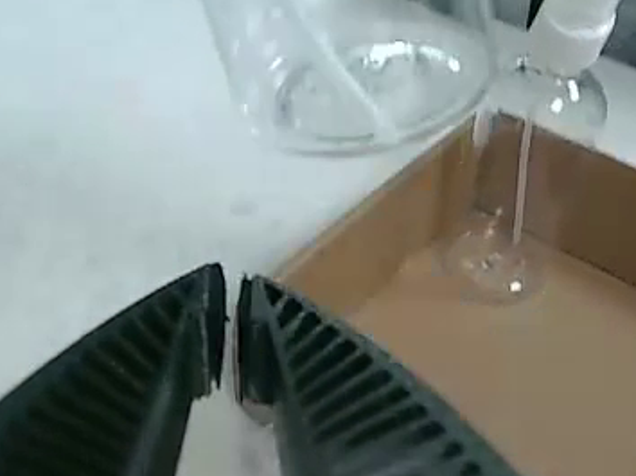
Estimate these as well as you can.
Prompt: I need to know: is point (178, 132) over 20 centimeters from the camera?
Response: Yes.

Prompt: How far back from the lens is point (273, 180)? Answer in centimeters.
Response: About 37.3 centimeters.

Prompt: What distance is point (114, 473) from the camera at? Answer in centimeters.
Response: About 8.9 centimeters.

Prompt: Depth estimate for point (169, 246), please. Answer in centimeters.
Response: About 33.4 centimeters.

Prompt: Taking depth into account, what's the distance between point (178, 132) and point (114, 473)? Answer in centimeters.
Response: About 32.0 centimeters.

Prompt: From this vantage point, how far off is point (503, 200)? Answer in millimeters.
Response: About 326 millimeters.

